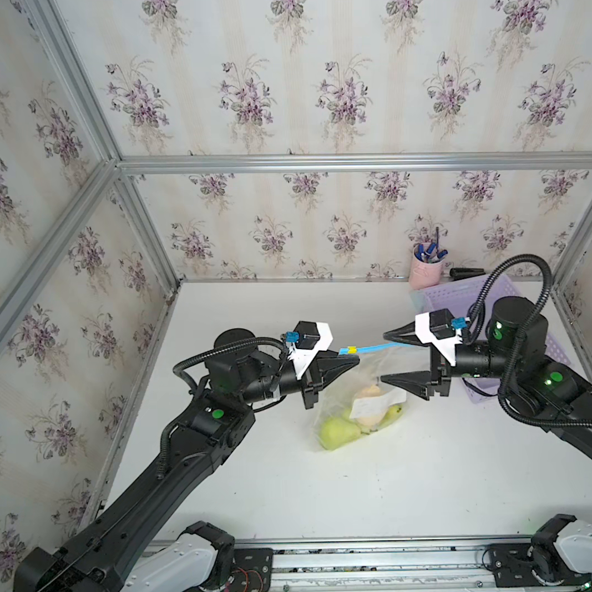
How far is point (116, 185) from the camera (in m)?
0.973
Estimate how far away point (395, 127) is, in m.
0.940
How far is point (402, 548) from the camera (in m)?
0.784
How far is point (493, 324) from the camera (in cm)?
54.1
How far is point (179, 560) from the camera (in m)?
0.569
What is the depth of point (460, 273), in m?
1.247
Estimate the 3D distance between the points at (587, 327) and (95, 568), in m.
1.205
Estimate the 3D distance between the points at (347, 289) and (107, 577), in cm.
92.5
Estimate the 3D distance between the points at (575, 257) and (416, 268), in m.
0.475
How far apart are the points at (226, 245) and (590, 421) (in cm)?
100.4
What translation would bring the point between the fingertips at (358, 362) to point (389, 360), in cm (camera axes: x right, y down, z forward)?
5.4, 0.1, 3.9
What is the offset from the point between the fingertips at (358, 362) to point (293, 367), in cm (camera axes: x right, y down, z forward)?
-9.8, 0.2, -4.9
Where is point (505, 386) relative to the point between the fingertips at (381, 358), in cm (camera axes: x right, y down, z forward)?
16.0, 3.0, -8.4
